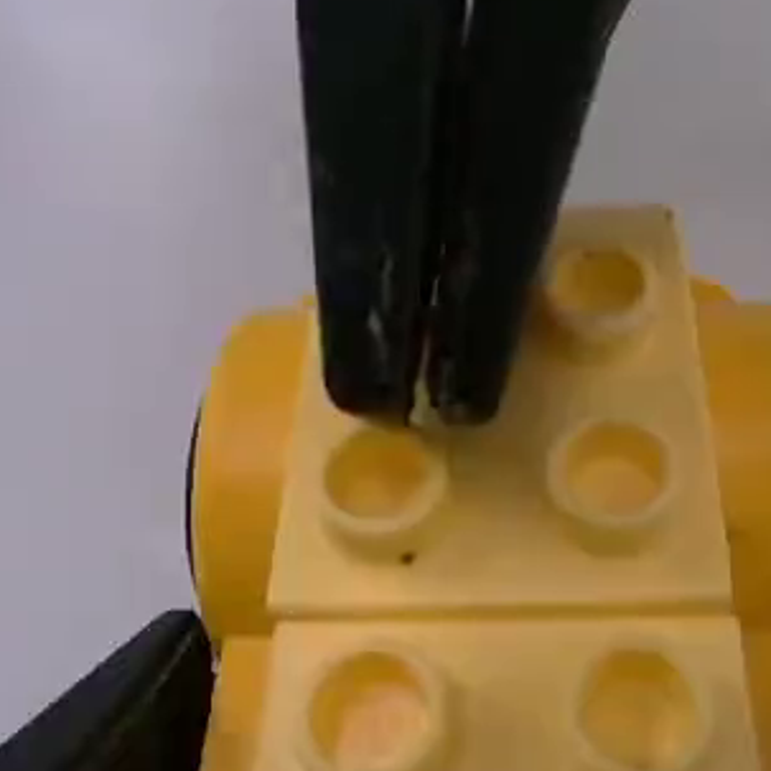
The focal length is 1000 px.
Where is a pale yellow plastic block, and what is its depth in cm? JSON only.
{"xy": [446, 757], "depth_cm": 6.1}
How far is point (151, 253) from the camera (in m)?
0.148
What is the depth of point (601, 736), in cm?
6.3
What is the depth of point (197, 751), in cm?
6.8
